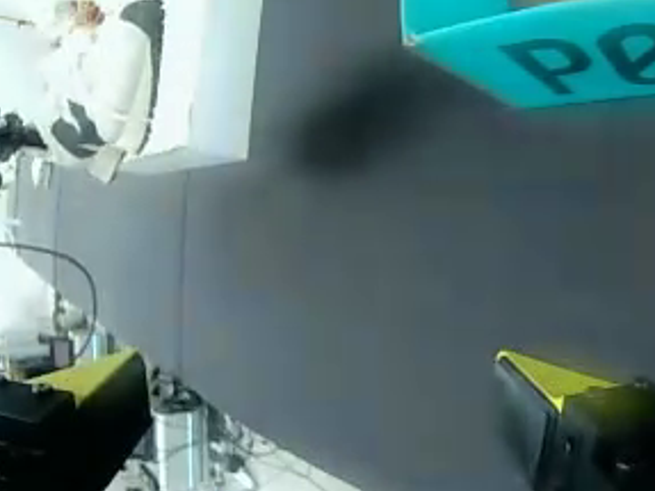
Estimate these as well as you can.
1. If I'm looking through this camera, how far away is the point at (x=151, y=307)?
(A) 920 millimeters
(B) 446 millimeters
(A)
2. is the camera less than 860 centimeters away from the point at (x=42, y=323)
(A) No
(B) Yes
(B)
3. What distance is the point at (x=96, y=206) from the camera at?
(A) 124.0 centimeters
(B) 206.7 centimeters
(A)
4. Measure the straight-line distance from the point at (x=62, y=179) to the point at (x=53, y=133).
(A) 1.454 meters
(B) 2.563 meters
(A)
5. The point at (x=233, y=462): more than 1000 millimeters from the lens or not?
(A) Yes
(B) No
(A)
